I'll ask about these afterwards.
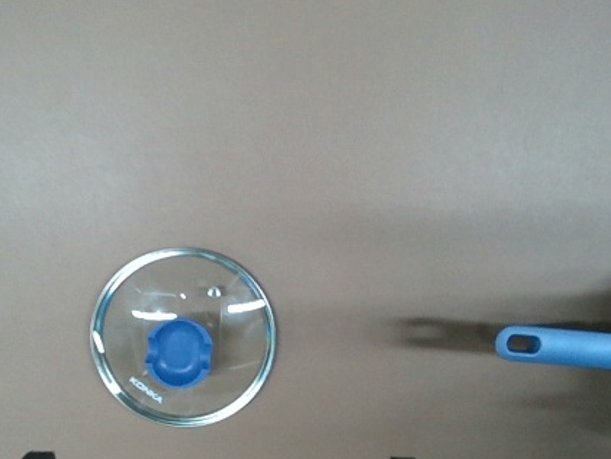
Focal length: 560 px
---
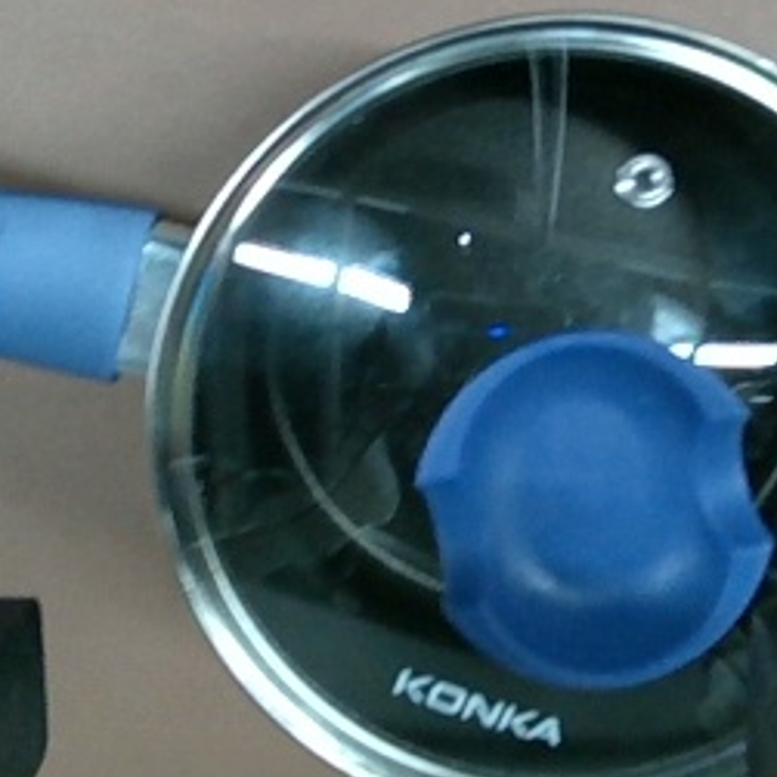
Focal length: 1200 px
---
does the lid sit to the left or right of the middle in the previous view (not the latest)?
left
